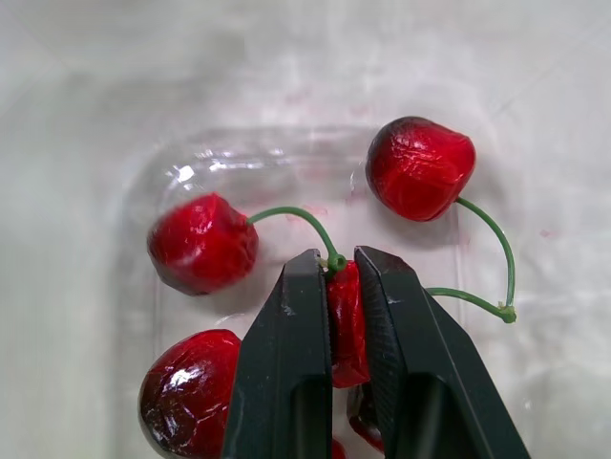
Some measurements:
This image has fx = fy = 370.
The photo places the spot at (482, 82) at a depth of 146 mm.
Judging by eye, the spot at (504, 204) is 138 mm from the camera.
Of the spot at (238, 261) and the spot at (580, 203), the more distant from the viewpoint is the spot at (580, 203).
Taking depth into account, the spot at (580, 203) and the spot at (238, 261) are 128 mm apart.
